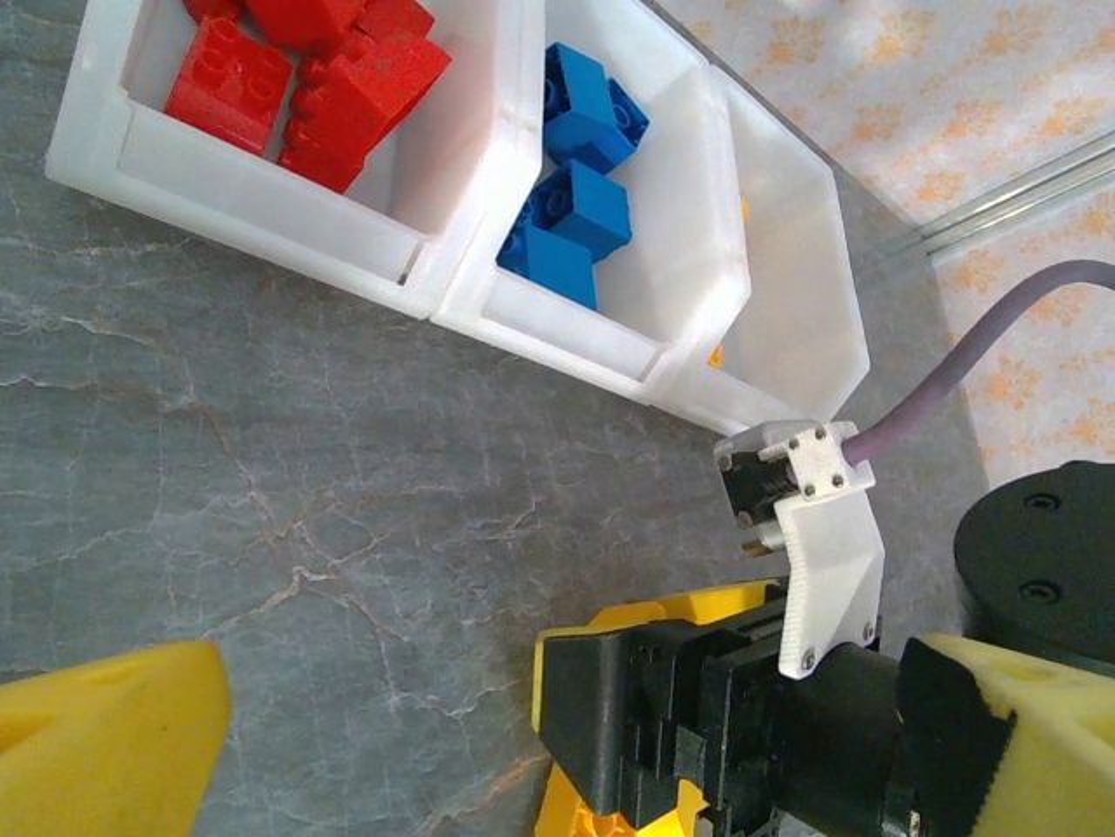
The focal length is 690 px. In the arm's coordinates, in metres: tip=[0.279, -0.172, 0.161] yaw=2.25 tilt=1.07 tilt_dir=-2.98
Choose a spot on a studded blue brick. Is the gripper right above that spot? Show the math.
Studded blue brick: pixel (582, 204)
Going straight down, the gripper lands at: (216, 700)
Gap right in the image ~ 0.112 m
Gap up in the image ~ 0.217 m
Image right, in the arm's axes = (cos(yaw), sin(yaw)) = (cos(2.25), sin(2.25)) = (-0.628, 0.778)
Image up, in the arm's axes = (-sin(yaw), cos(yaw)) = (-0.778, -0.628)
Move = gap right * image right + gap up * image up = 0.112 * (-0.628, 0.778) + 0.217 * (-0.778, -0.628) = (-0.239, -0.049) m
Goal = tip + move = (0.279, -0.172) + (-0.239, -0.049) = (0.040, -0.221) m
Distance to move = sqrt((-0.239)**2 + (-0.049)**2) = 0.244 m
Lined up (within 0.02 m)? 0.244 >= 0.02, so no
